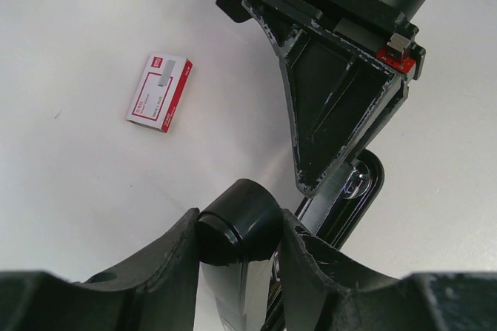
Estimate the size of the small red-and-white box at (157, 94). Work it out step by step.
Real size: about 6.7 cm
Edge pixels: (146, 125), (173, 56)
Apparent size = sqrt((173 - 146)^2 + (125 - 56)^2) = 74 px
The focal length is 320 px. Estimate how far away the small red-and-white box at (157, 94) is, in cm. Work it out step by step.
Depth = focal length * real size / apparent size = 320 * 6.7 / 74 = 29.0 cm
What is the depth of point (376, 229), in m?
0.238
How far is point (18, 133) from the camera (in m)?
0.325
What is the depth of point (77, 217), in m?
0.294
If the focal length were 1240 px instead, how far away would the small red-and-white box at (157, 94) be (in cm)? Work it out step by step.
Depth = focal length * real size / apparent size = 1240 * 6.7 / 74 = 112.3 cm
